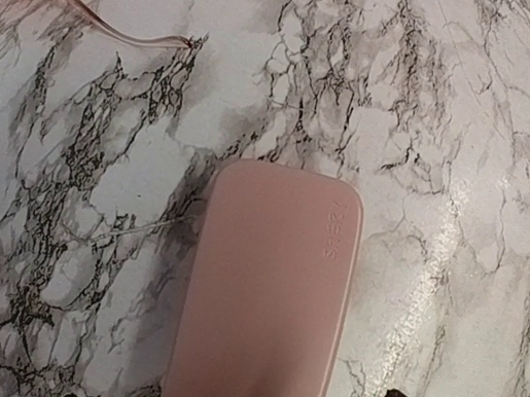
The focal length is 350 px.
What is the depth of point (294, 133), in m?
0.184
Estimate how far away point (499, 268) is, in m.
0.171
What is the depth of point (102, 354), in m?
0.167
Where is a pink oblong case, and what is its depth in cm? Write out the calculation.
Position in the image: (265, 309)
Opposite edges: (183, 313), (336, 350)
Apparent size = √((336 − 183)² + (350 − 313)²) = 157 px
Physical size ≈ 6.6 cm
Depth = focal length × physical size / apparent size = 350 × 6.6 / 157 = 14.7 cm
